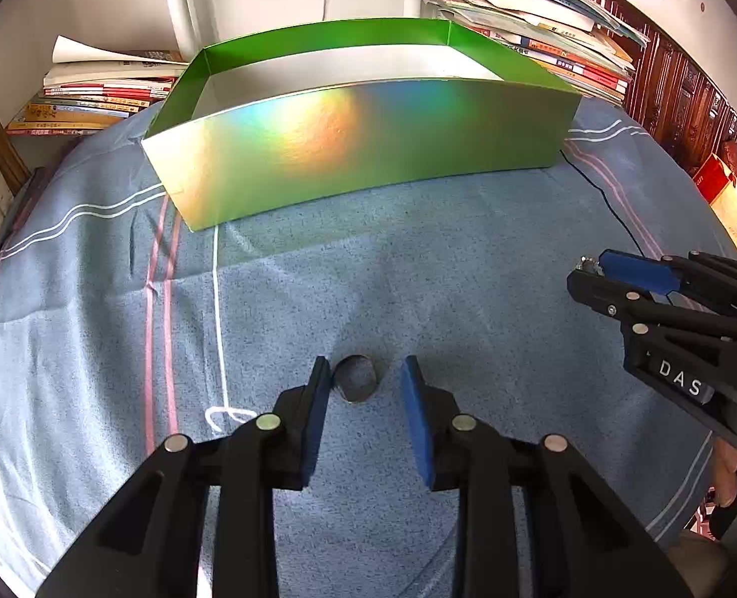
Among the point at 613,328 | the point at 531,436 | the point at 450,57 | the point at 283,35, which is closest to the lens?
the point at 531,436

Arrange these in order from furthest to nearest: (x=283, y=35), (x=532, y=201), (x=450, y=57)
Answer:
(x=450, y=57) > (x=283, y=35) > (x=532, y=201)

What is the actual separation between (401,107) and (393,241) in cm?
7.3

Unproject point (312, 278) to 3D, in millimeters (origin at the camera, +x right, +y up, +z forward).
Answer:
(-28, 10, 154)

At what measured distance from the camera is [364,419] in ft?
0.398

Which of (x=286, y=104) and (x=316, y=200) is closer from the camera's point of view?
(x=286, y=104)

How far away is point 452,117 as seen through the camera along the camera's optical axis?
147mm

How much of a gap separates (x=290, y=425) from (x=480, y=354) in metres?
0.092

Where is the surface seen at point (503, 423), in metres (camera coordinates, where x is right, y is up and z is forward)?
(0.059, -0.055, 0.119)

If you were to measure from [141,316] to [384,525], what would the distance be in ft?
0.534

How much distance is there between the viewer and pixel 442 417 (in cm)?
8.4

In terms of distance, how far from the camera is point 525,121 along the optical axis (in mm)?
158

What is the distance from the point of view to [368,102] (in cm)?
12.8

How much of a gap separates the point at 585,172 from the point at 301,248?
0.247m

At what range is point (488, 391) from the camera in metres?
0.126

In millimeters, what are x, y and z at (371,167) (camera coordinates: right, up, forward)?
(2, 77, 169)

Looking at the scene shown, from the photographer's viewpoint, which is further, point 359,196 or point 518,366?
point 359,196

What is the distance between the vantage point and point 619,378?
4.88 inches

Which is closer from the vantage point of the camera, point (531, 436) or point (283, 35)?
point (531, 436)

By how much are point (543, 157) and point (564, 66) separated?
0.275 m

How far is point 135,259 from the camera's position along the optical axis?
0.528 ft

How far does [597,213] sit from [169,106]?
30.8 cm

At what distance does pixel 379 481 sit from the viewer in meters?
0.108
